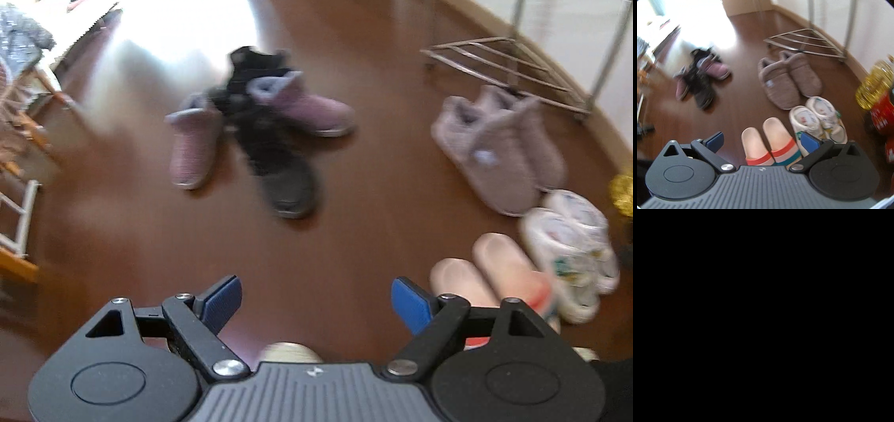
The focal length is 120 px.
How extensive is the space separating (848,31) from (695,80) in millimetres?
819

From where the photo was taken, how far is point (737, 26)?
1072 millimetres

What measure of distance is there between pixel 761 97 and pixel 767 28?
2.347 ft

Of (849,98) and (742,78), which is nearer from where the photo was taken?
(849,98)

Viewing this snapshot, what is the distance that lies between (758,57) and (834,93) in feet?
1.602

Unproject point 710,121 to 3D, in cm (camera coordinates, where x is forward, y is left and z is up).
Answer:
(56.9, 26.5, -8.8)

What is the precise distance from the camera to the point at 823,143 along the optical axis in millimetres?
80

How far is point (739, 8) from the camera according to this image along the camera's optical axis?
1.241 metres

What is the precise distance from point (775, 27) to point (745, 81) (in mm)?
629

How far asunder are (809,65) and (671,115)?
0.936 metres

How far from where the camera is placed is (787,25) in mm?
879

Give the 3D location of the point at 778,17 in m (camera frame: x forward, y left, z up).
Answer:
(1.007, -0.170, 0.898)

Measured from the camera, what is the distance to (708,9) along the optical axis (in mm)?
2208

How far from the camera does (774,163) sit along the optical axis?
0.389 metres

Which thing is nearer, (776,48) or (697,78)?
(697,78)

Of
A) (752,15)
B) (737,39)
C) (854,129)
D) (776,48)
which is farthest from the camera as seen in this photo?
(752,15)

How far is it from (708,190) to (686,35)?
7.667ft

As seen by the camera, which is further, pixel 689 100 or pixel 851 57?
pixel 689 100

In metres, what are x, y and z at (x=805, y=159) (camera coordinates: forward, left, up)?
(0.064, -0.026, -0.033)

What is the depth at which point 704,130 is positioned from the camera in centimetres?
55.3

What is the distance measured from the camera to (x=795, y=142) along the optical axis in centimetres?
41.1

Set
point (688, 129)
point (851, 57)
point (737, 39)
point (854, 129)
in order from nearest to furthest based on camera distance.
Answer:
point (854, 129)
point (851, 57)
point (688, 129)
point (737, 39)

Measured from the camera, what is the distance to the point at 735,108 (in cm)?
57.2
